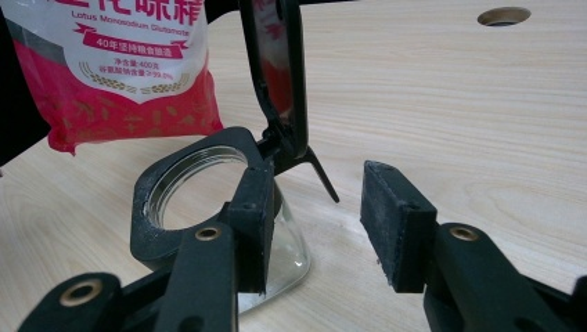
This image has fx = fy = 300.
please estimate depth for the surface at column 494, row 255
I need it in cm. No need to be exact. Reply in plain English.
The photo places the surface at column 494, row 255 at a depth of 6 centimetres.
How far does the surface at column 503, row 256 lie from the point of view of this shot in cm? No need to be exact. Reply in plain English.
The distance from the camera to the surface at column 503, row 256 is 6 centimetres.
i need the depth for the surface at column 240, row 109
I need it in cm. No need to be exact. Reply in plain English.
The depth at the surface at column 240, row 109 is 36 centimetres.
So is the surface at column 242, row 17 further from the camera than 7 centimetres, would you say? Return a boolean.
true
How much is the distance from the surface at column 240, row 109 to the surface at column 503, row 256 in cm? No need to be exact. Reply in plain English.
A string stretched from the surface at column 240, row 109 to the surface at column 503, row 256 would measure 33 centimetres.
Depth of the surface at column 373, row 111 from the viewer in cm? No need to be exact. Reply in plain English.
The estimated depth of the surface at column 373, row 111 from the camera is 29 centimetres.
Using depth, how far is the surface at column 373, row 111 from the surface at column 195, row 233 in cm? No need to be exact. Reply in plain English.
In the real scene, the surface at column 373, row 111 and the surface at column 195, row 233 are separated by 25 centimetres, point to point.
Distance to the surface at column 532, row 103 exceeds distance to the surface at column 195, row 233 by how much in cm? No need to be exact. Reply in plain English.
In this image, the surface at column 532, row 103 is behind the surface at column 195, row 233 by roughly 17 centimetres.
